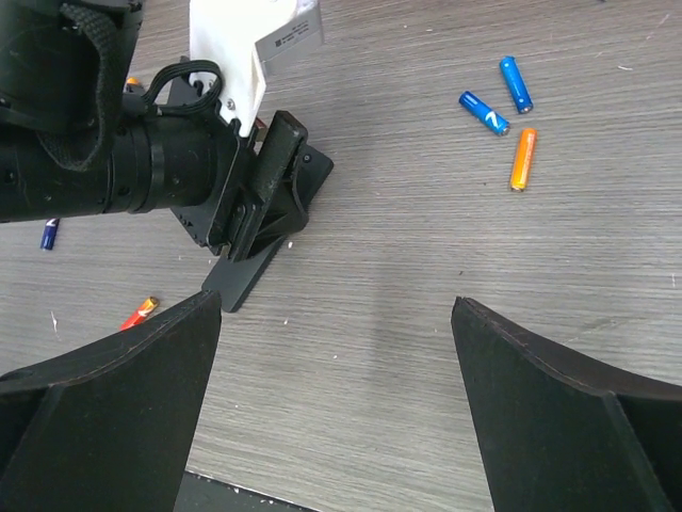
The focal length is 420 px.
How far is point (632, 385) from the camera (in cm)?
7.3
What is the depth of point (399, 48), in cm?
33.7
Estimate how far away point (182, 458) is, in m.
0.12
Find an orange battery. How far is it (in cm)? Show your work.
Pixel: (529, 136)
Edge pixels: (517, 190), (530, 128)
Apparent size = sqrt((530 - 517)**2 + (190 - 128)**2) = 63 px
Actual size ~ 4.3 cm
Depth = focal length * actual size / apparent size = 420 * 4.3 / 63 = 28.7 cm
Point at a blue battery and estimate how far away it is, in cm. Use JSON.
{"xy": [507, 64], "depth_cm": 29.1}
